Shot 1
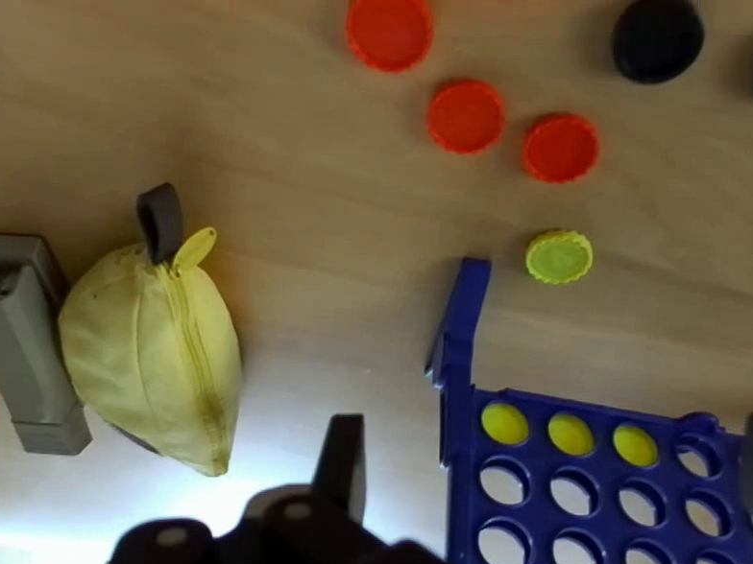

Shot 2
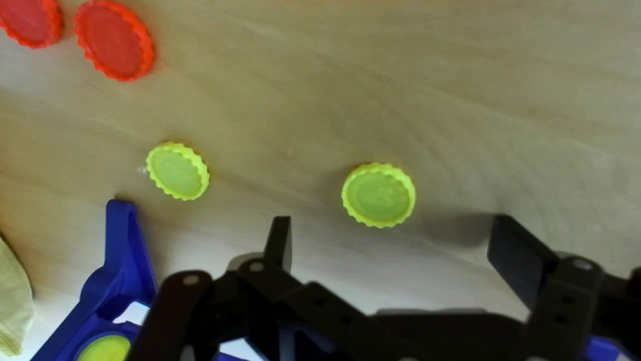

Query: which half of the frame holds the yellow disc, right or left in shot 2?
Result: Left.
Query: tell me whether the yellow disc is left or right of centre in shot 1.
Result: Right.
